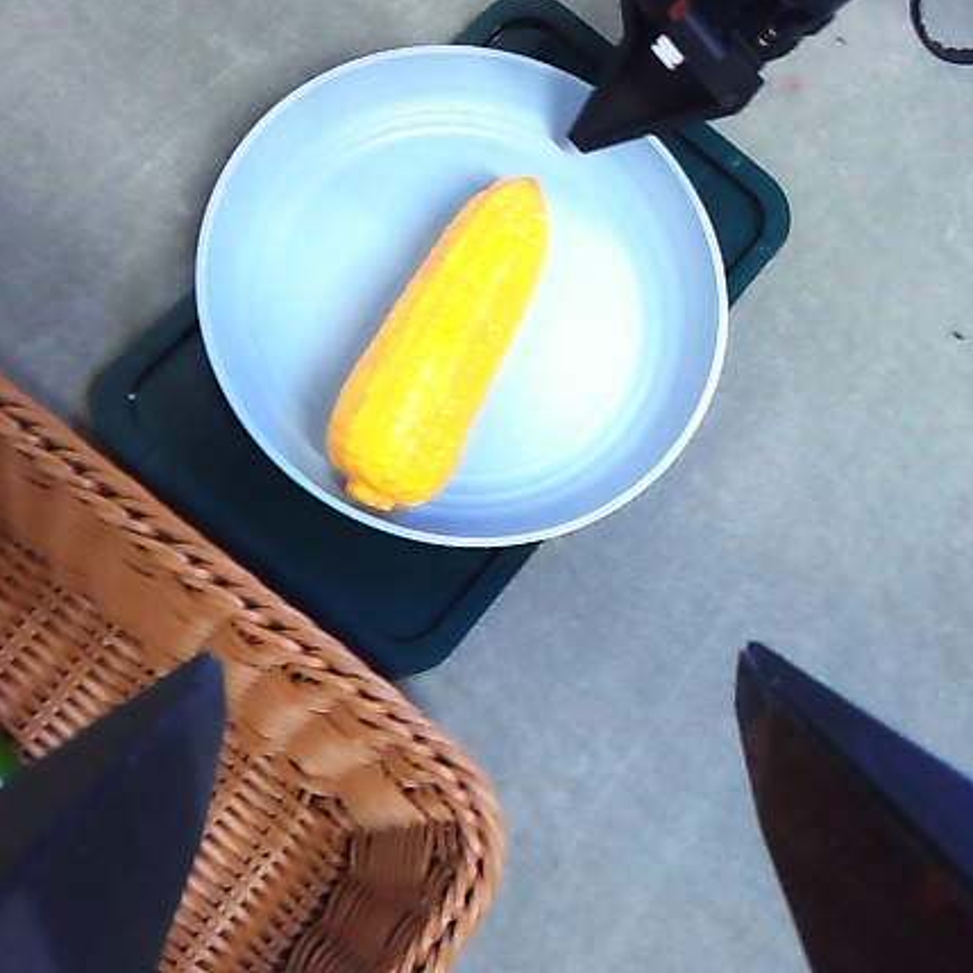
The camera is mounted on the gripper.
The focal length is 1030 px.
If you stood beside the camera facing the same way as the lens, which side is the brown wicker basket at 46,588 on, right or left?
Answer:
Left
If the brown wicker basket at 46,588 gets towed away from the middle of the image, which side goes first, right or left?
Answer:
Left
